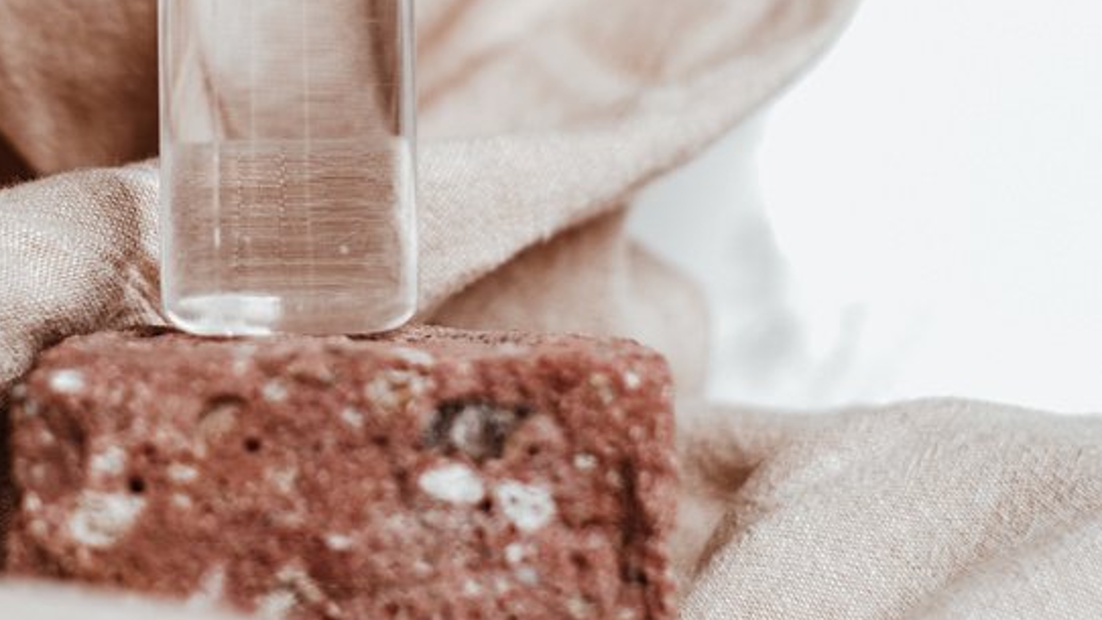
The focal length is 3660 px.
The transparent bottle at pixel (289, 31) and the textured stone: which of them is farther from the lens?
The transparent bottle is more distant.

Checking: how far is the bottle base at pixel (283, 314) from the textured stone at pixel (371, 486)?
My estimate is 6.4cm.

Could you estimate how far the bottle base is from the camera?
I'd estimate 55.6cm.

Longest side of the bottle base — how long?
About 3.8cm, I think.

